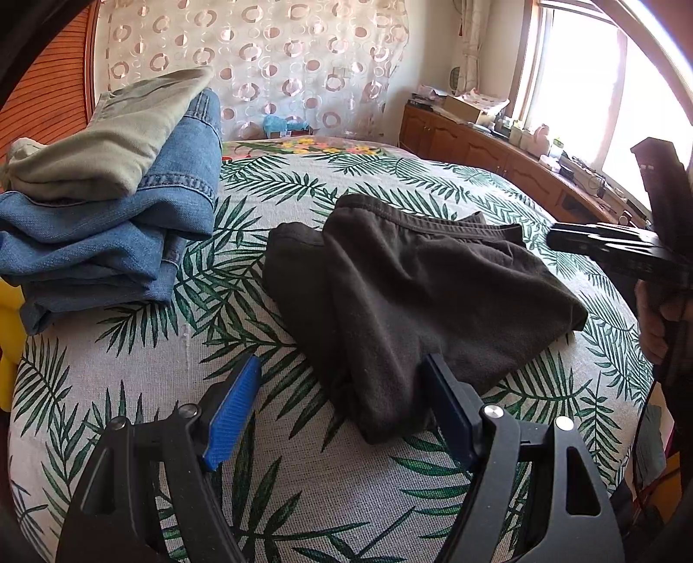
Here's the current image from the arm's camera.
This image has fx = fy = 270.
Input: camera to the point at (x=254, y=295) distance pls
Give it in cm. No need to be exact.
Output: 16 cm
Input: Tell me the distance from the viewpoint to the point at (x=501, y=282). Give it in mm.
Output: 129 mm
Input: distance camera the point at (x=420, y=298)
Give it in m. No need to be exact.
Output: 0.12 m
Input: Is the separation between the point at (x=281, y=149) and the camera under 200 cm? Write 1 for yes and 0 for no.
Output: 1
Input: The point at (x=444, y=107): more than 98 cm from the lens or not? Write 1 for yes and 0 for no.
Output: 1
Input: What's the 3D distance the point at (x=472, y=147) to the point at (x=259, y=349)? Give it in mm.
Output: 1795 mm
